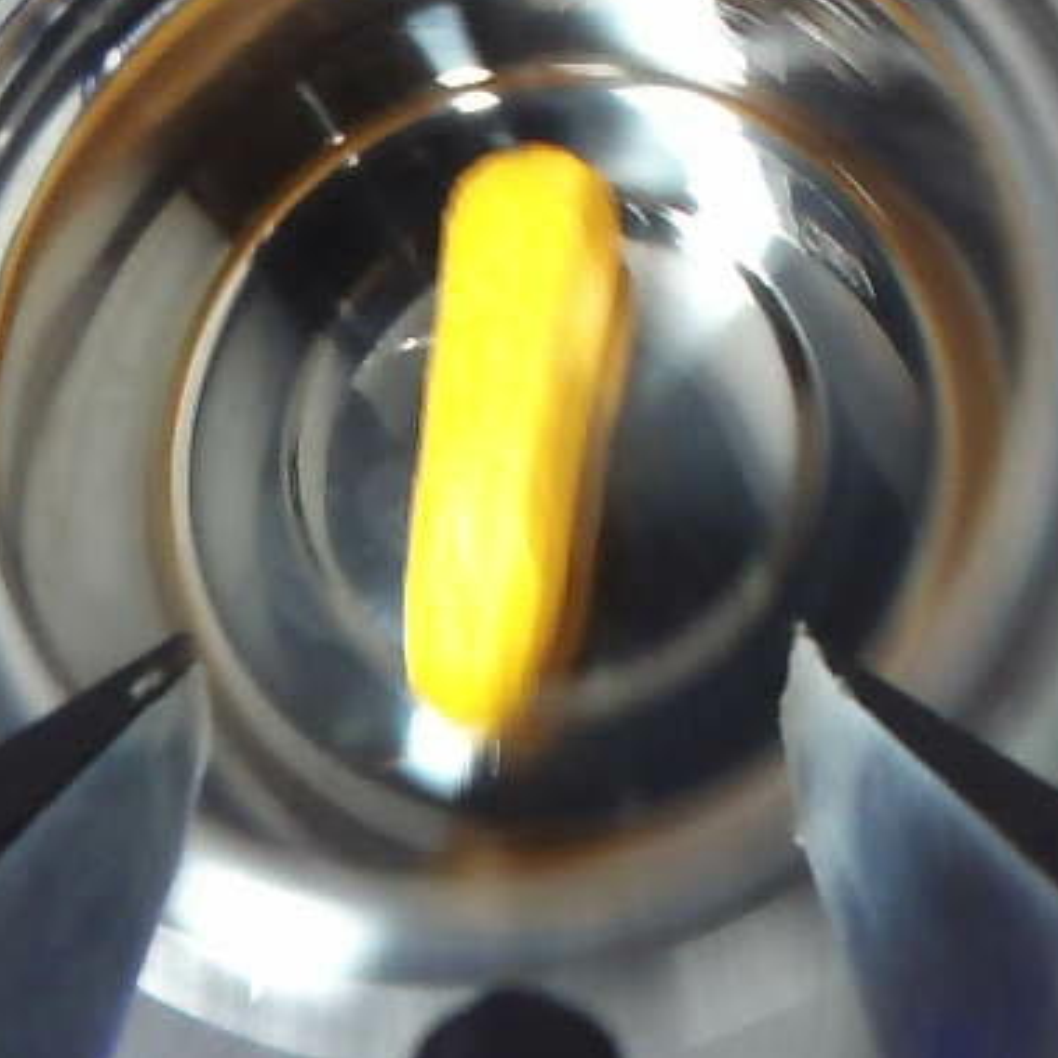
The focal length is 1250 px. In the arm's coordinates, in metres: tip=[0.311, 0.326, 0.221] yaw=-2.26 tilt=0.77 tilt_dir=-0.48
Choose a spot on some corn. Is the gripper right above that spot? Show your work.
Corn: at (517, 442)
Where the gripper would land: (642, 817)
Gap right in the image ~ -0.016 m
Gap up in the image ~ 0.068 m
Image right, in the arm's axes = (cos(yaw), sin(yaw)) = (cos(-2.26), sin(-2.26)) = (-0.636, -0.772)
Image up, in the arm's axes = (-sin(yaw), cos(yaw)) = (0.772, -0.636)
Move = gap right * image right + gap up * image up = -0.016 * (-0.636, -0.772) + 0.068 * (0.772, -0.636) = (0.063, -0.031) m
New position = tip + move = (0.311, 0.326) + (0.063, -0.031) = (0.374, 0.295) m
Length of the move = sqrt(0.063**2 + (-0.031)**2) = 0.070 m
Lined up (within 0.02 m)? 0.070 >= 0.02, so no
